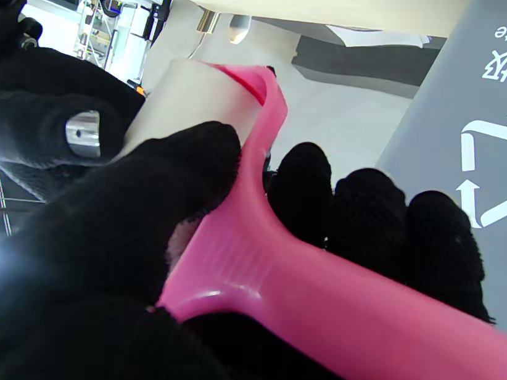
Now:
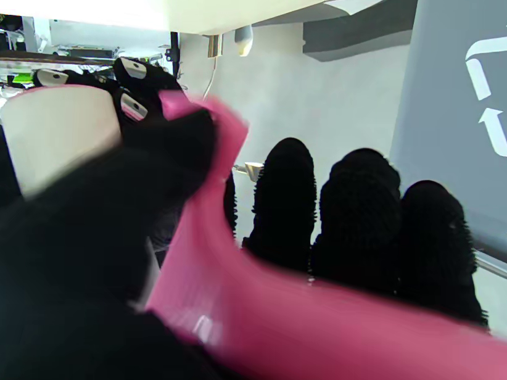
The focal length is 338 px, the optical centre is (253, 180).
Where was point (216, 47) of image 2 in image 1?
[209, 24]
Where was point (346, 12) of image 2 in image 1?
[343, 42]
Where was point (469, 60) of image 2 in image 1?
[464, 133]
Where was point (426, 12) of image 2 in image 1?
[439, 77]
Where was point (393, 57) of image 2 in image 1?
[375, 100]
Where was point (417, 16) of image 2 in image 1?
[429, 77]
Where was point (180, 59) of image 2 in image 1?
[166, 20]
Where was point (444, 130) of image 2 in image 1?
[422, 186]
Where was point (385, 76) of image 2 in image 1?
[360, 114]
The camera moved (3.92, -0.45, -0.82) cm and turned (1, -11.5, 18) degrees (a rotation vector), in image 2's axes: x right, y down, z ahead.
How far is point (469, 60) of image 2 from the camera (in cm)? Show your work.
Same point in image 1: (464, 133)
Lens distortion: small
Corrected for the turn = (464, 133) rotated by (-1, 11.5, -18) degrees = (541, 48)
Parallax in x = 541 - 469 = 72 px
Pixels from centre = 541 - 253 = 288 px
Depth = (focal length * move right - pixels from centre * move ahead) / parallax = (338 * 3.92 - 288 * (-0.82)) / 72 = (1324.96 - (-236.16)) / 72 = 1561.12 / 72 = 21.7 cm
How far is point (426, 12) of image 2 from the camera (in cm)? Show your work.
Same point in image 1: (439, 77)
Lens distortion: small
Corrected for the turn = (439, 77) rotated by (-1, 11.5, -18) degrees = (488, 0)
Parallax in x = 488 - 426 = 62 px
Pixels from centre = 488 - 253 = 235 px
Depth = (focal length * move right - pixels from centre * move ahead) / parallax = (338 * 3.92 - 235 * (-0.82)) / 62 = (1324.96 - (-192.7)) / 62 = 1517.66 / 62 = 24.5 cm
